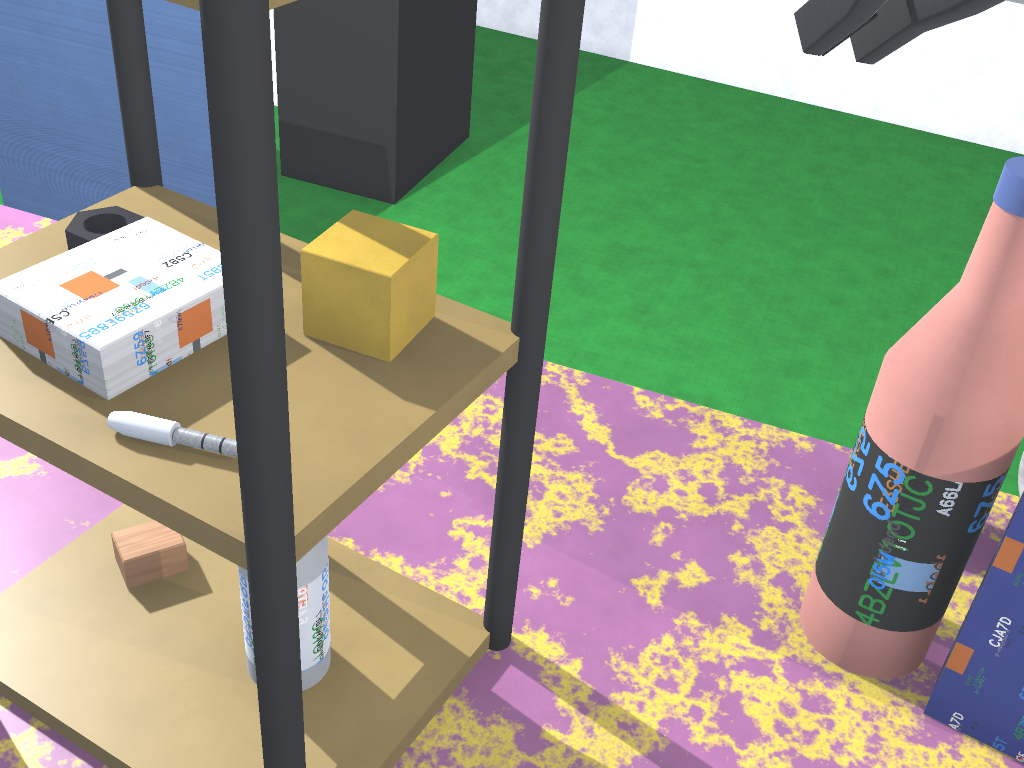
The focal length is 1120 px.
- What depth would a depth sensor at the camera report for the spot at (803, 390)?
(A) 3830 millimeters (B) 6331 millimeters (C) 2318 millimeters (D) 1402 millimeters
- C
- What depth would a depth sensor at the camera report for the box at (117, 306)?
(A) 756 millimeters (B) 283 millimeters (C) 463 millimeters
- C
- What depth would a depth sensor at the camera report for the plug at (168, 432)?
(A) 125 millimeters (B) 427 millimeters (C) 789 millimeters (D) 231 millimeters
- B
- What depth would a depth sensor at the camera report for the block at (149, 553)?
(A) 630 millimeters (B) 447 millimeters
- A
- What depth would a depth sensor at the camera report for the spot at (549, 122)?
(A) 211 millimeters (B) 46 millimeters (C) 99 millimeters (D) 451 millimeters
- D
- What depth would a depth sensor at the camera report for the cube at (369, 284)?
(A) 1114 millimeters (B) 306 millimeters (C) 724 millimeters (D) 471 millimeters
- D
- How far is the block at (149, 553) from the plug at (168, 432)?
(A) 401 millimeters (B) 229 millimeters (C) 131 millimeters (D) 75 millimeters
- B
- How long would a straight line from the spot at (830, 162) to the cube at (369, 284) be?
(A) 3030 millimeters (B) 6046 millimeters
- A
